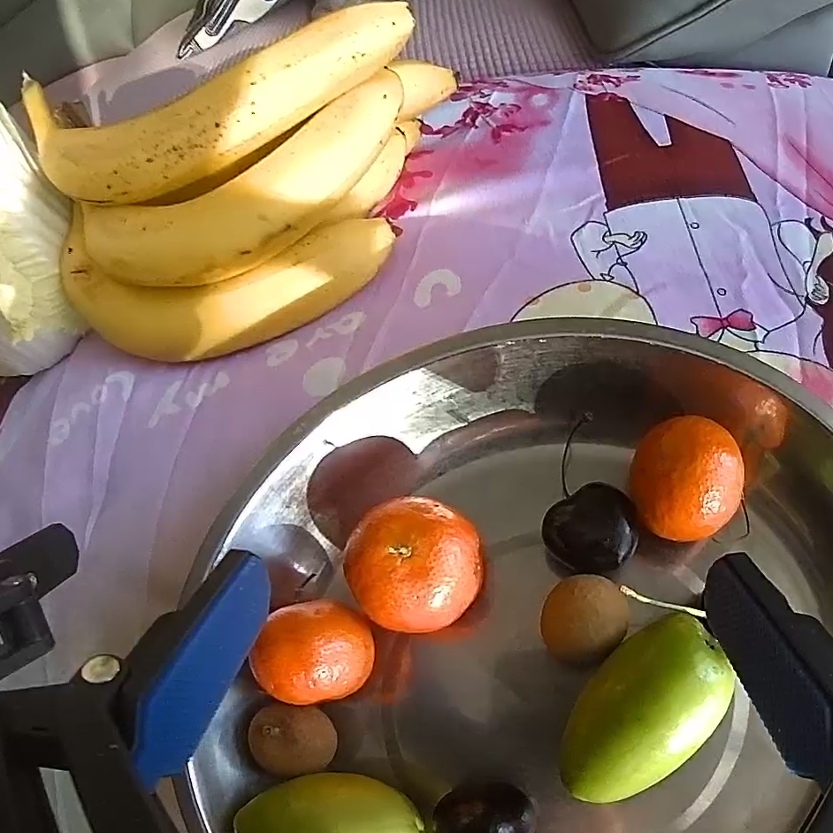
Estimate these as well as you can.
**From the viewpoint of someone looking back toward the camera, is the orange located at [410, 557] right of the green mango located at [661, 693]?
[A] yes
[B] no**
[A] yes

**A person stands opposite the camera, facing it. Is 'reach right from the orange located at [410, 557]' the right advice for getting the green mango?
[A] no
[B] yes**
[A] no

